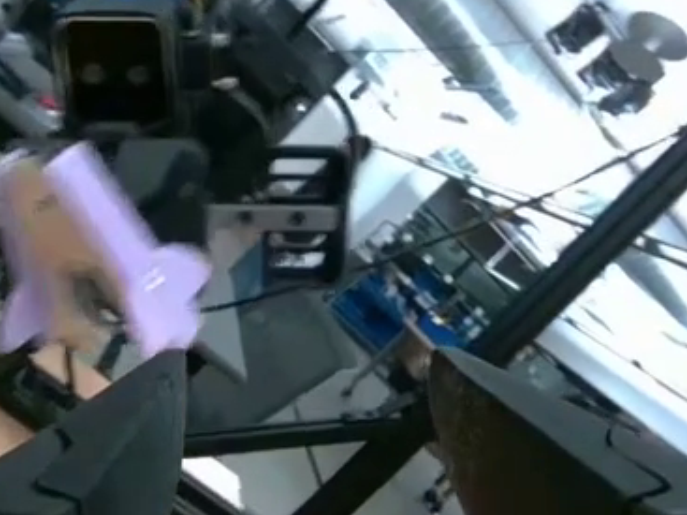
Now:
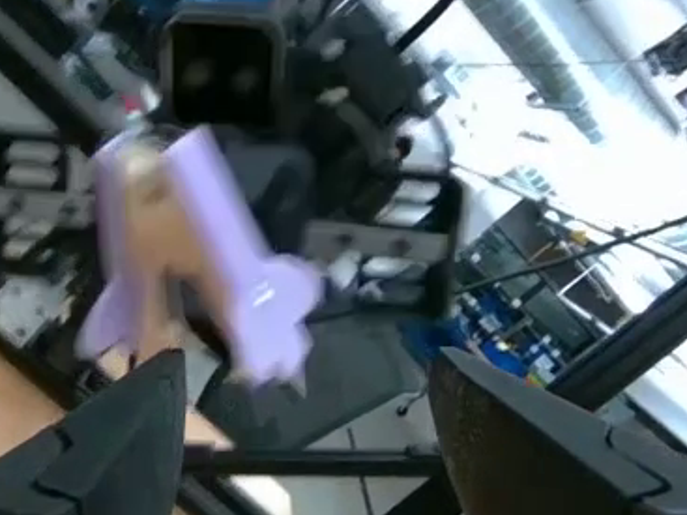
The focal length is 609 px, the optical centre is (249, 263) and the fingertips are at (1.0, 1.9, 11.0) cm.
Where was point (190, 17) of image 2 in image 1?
[82, 15]
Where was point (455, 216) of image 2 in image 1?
[345, 187]
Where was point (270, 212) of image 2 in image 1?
[168, 201]
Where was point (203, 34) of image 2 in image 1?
[97, 32]
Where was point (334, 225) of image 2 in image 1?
[232, 207]
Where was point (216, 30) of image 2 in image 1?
[110, 27]
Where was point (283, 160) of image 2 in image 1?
[177, 151]
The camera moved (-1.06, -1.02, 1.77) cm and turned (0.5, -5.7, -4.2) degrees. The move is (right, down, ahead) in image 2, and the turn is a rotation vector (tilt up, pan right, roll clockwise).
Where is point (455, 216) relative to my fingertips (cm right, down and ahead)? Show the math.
In image 1: (345, 187)
Lens distortion: small
Without the rotation = (345, 187) rotated by (-0.5, 5.7, 4.2) degrees = (413, 200)
Disparity in x = 413 - 455 = -42 px
Pixels from centre = 413 - 249 = 164 px
Depth = (focal length * move right - pixels from centre * move ahead) / disparity = (609 * (-1.06) - 164 * 1.77) / (-42) = (-645.54 - 290.28) / (-42) = -935.82 / (-42) = 22.3 cm
Right of the camera = (x - centre x) * depth / focal length = (455 - 249) * 22.3 / 609 = 7.5 cm
Down from the camera = (y - centre y) * depth / focal length = (216 - 263) * 22.3 / 609 = -1.7 cm
From the fingertips = (right, down, depth) - fingertips = (7.5, -1.7, 22.3) - (1.0, 1.9, 11.0) = (6.5, -3.6, 11.3) cm
Between the fingers? no
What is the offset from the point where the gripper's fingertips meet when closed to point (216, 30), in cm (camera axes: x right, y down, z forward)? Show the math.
In image 1: (110, 27)
Lens distortion: small
Without the rotation = (110, 27) rotated by (-0.5, 5.7, 4.2) degrees = (190, 30)
Disparity in x = 190 - 216 = -26 px
Pixels from centre = 190 - 249 = -59 px
Depth = (focal length * move right - pixels from centre * move ahead) / disparity = (609 * (-1.06) - (-59) * 1.77) / (-26) = (-645.54 - (-104.43)) / (-26) = -541.11 / (-26) = 20.8 cm
Right of the camera = (x - centre x) * depth / focal length = (216 - 249) * 20.8 / 609 = -1.1 cm
Down from the camera = (y - centre y) * depth / focal length = (30 - 263) * 20.8 / 609 = -8.0 cm
From the fingertips = (right, down, depth) - fingertips = (-1.1, -8.0, 20.8) - (1.0, 1.9, 11.0) = (-2.1, -9.9, 9.8) cm
Between the fingers? no
